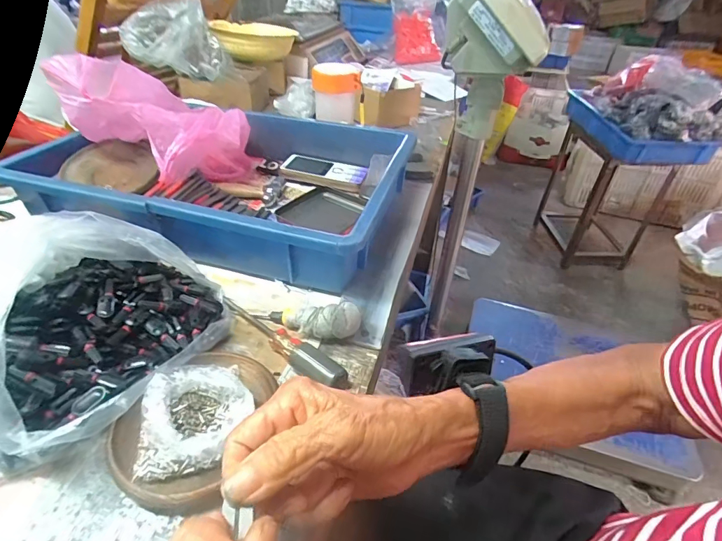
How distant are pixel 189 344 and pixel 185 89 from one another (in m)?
0.640

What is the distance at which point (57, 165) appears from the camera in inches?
19.70

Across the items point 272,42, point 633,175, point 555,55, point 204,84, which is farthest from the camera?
point 555,55

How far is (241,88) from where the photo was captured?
787mm

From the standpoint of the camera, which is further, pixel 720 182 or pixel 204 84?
pixel 720 182

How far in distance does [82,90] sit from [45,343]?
0.925 ft

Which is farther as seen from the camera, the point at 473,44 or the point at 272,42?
the point at 272,42

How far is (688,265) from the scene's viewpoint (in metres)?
1.126

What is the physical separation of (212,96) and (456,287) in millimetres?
958

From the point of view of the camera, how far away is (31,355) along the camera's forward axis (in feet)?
0.994

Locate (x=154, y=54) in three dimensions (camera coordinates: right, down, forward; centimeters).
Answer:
(-36.9, -38.7, 74.5)

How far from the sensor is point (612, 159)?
1.211 meters

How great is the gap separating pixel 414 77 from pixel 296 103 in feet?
1.662

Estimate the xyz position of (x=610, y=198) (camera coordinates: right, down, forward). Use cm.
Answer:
(100.2, -28.8, 167.4)

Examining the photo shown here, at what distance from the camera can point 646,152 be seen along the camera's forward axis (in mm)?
1132

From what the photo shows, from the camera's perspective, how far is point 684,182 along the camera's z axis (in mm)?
1591

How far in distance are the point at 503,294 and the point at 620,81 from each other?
0.731 m

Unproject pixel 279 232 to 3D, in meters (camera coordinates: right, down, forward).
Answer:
(-0.074, -0.035, 0.378)

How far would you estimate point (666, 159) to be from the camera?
1.160 metres

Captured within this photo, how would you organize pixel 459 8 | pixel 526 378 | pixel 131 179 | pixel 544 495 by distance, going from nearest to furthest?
pixel 526 378 < pixel 544 495 < pixel 131 179 < pixel 459 8

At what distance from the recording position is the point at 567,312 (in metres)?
1.396

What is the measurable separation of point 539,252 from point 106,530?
162.9 centimetres

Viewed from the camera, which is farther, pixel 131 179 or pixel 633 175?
pixel 633 175
